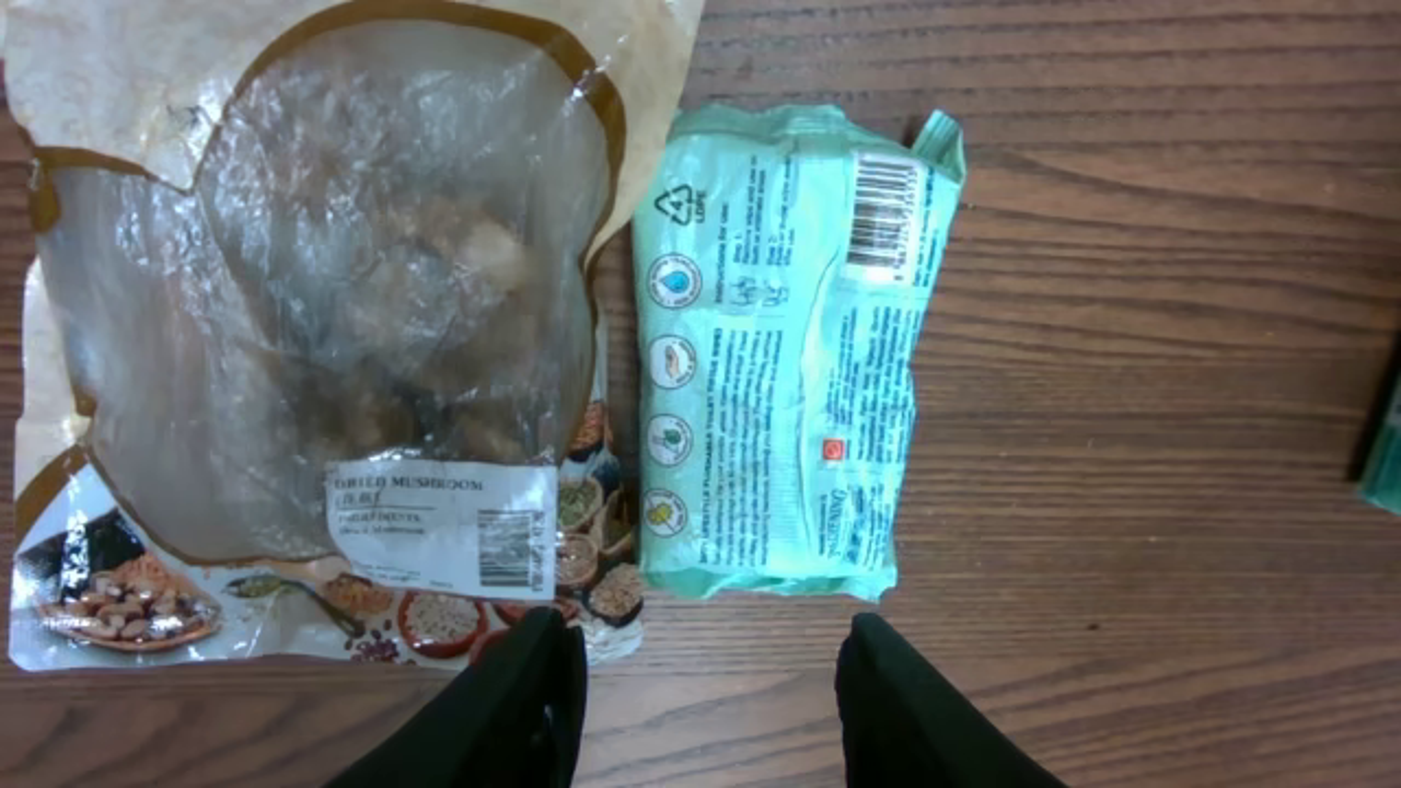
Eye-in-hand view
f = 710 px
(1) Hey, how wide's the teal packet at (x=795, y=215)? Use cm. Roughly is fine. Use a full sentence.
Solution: The width of the teal packet at (x=795, y=215) is 6 centimetres.
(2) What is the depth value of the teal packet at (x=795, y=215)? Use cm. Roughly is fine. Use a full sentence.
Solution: In this image, the depth of the teal packet at (x=795, y=215) is roughly 16 centimetres.
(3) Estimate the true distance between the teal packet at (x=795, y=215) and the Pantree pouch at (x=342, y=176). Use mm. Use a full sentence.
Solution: The estimated distance from the Pantree pouch at (x=342, y=176) to the teal packet at (x=795, y=215) is 95 millimetres.
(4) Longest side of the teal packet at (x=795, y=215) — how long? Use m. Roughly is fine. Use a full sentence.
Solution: Physically, the teal packet at (x=795, y=215) is about 0.12 metres in length.
